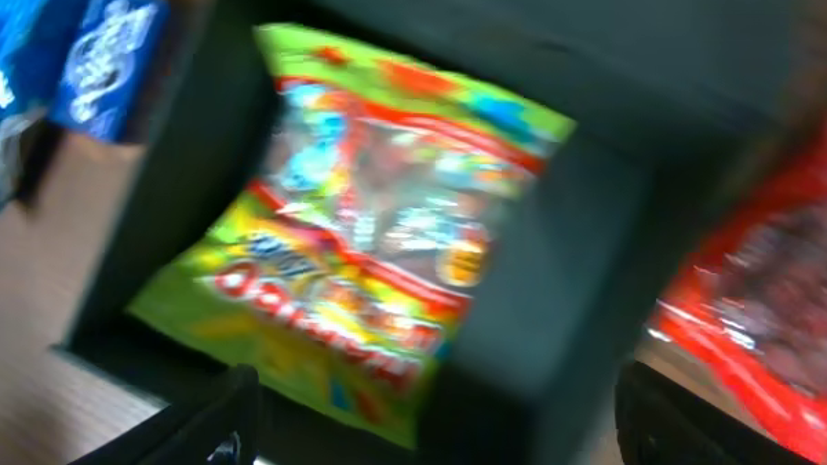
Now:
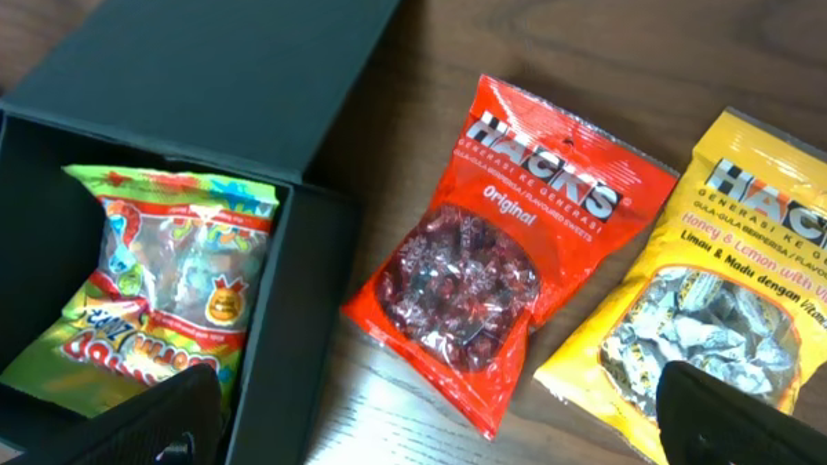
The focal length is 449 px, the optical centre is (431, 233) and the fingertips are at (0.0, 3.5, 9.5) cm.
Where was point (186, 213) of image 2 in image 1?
[431, 128]
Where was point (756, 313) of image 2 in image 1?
out of view
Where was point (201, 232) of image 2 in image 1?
[447, 159]
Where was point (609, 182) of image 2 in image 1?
out of view
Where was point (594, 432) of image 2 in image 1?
out of view
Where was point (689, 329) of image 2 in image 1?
out of view
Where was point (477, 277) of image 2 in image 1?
out of view
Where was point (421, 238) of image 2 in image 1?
[764, 227]
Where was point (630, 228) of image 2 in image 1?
out of view
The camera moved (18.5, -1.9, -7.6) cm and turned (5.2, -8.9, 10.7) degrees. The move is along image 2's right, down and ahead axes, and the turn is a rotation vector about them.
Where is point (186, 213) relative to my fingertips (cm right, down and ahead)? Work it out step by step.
Same point in image 1: (431, 128)
Lens distortion: small
With the camera's turn undone = (431, 128) rotated by (-5.2, 8.9, -10.7) degrees = (485, 165)
Parallax in x = 485 - 186 = 299 px
Pixels from centre = 485 - 431 = 54 px
Depth = (focal length · move right - pixels from centre · move ahead) / parallax = (449 · 18.5 - 54 · (-7.6)) / 299 = (8306.5 - (-410.4)) / 299 = 8716.9 / 299 = 29.2 cm
Right of the camera ≈ -16.1 cm
Down from the camera ≈ -1.4 cm
Offset = (right, down, depth) - fingertips = (-16.1, -1.4, 29.2) - (0.0, 3.5, 9.5) = (-16.1, -4.9, 19.7) cm
Would closing now pinch that exact spot? no
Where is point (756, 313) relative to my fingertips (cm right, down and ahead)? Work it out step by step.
Same point in image 1: out of view, so can't triangulate
Depth ≈ 20.5 cm
Right of the camera ≈ 15.0 cm
Down from the camera ≈ 3.7 cm
Offset = (right, down, depth) - fingertips = (15.0, 3.7, 20.5) - (0.0, 3.5, 9.5) = (15.0, 0.2, 11.0) cm
Would closing now pinch that exact spot? no
